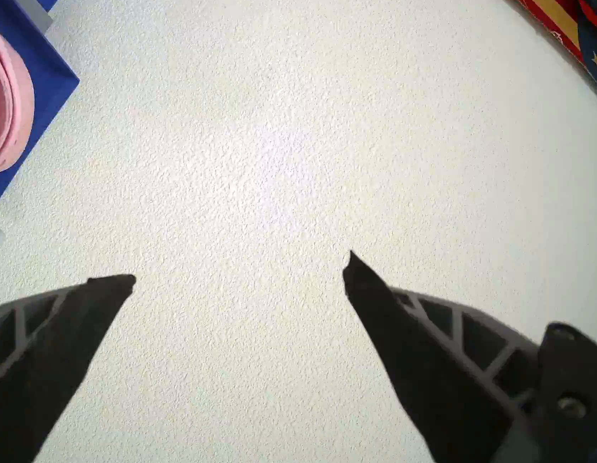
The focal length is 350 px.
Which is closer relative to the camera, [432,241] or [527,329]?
[432,241]

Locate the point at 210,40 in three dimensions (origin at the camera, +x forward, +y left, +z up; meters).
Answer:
(0.370, 0.098, 0.223)

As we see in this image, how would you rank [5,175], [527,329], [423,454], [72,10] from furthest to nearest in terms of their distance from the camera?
[527,329]
[423,454]
[72,10]
[5,175]

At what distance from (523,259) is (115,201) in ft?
1.726

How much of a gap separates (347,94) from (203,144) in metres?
0.186

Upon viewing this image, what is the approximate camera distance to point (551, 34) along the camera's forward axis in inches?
20.43

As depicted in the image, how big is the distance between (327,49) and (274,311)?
31.8cm

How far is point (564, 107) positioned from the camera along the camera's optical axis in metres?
0.518

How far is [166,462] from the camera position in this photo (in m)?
0.357

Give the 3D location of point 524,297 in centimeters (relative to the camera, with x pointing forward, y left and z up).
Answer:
(48.4, -31.2, -9.3)

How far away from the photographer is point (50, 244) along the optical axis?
12.73 inches

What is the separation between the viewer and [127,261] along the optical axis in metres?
0.346

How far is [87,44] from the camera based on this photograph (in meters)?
0.329

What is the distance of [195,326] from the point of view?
36.6 centimetres

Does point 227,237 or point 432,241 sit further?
point 432,241

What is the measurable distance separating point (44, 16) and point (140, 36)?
119 mm

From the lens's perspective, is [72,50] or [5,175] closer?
[5,175]

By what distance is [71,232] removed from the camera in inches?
12.97

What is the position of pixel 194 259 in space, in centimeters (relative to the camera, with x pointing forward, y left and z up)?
(36.6, 11.0, -3.2)

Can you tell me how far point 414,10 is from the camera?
0.446 m

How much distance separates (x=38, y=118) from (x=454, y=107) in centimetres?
50.4

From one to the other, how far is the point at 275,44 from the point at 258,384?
39.3 centimetres

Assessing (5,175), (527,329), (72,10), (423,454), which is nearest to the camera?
(5,175)
